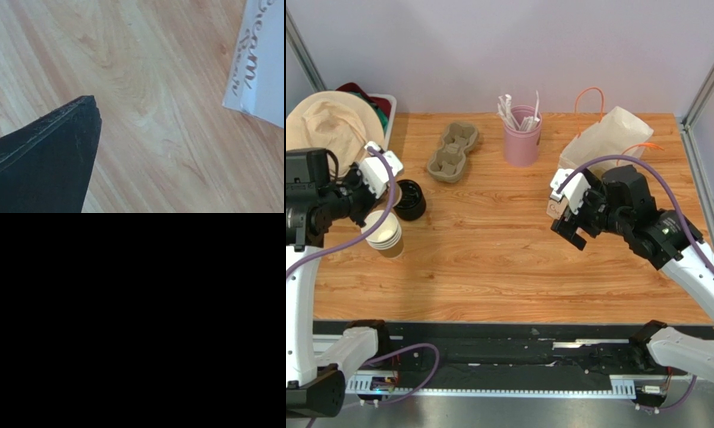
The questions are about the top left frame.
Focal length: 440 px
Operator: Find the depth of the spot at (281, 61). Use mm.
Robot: 285 millimetres
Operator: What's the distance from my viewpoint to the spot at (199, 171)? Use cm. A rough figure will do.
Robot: 39 centimetres
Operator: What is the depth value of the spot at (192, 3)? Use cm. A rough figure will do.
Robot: 38 centimetres
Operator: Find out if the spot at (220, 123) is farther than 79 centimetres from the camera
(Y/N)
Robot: N
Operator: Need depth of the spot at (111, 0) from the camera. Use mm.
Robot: 367 millimetres
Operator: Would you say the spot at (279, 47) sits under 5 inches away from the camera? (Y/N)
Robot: N
